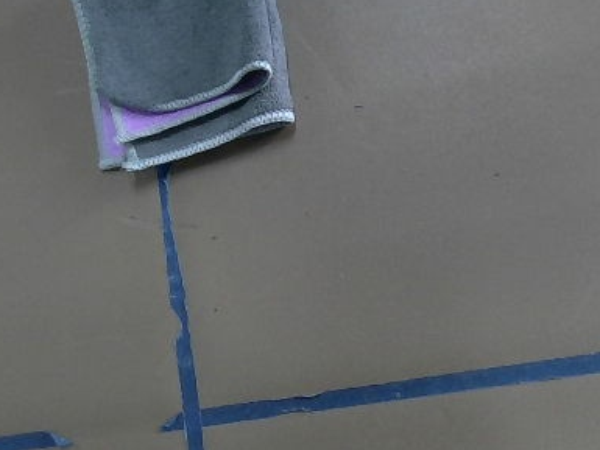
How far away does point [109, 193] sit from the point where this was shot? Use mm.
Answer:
approx. 428 mm
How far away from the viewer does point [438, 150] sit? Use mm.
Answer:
approx. 387 mm
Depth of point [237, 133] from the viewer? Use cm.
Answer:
approx. 40.0 cm
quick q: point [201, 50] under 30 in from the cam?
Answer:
yes
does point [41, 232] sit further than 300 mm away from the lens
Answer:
yes
